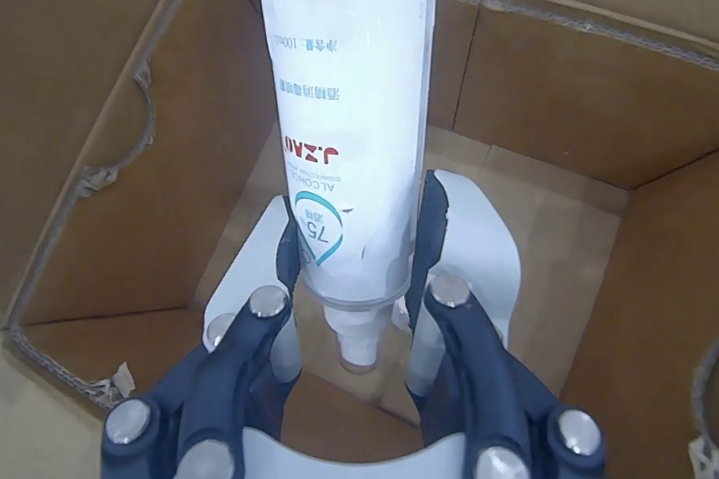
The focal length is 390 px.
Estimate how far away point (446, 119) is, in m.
0.302
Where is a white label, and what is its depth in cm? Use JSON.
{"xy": [346, 101], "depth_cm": 9.2}
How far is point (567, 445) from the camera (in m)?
0.063
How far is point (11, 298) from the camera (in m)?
0.178
